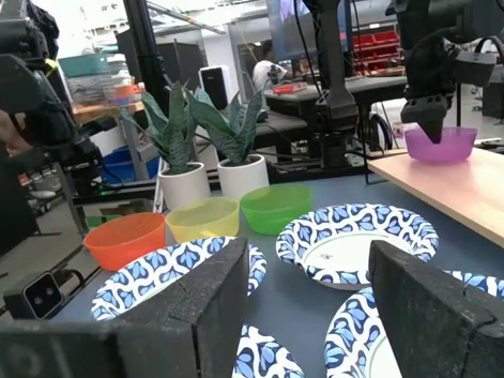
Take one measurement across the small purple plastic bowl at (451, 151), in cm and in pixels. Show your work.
Actual size ≈ 10.3 cm
Opposite edges: (407, 145), (472, 145)
Size in pixels = 472 - 407 = 65 px
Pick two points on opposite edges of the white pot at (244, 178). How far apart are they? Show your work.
Actual size ≈ 9.3 cm
Opposite edges: (219, 181), (267, 174)
Size in pixels = sqrt((267 - 219)^2 + (181 - 174)^2) = 49 px
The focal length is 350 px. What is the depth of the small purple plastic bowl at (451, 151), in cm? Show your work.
Distance = focal length * actual size / size in pixels = 350 * 10.3 / 65 = 55.5 cm
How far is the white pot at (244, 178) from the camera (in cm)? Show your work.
Distance = focal length * actual size / size in pixels = 350 * 9.3 / 49 = 66.4 cm
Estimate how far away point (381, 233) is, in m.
0.47
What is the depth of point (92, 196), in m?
0.82
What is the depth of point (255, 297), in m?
0.39
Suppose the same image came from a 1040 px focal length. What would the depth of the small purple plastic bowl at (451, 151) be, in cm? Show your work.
Distance = focal length * actual size / size in pixels = 1040 * 10.3 / 65 = 164.8 cm
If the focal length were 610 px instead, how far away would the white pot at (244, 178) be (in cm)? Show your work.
Distance = focal length * actual size / size in pixels = 610 * 9.3 / 49 = 115.8 cm
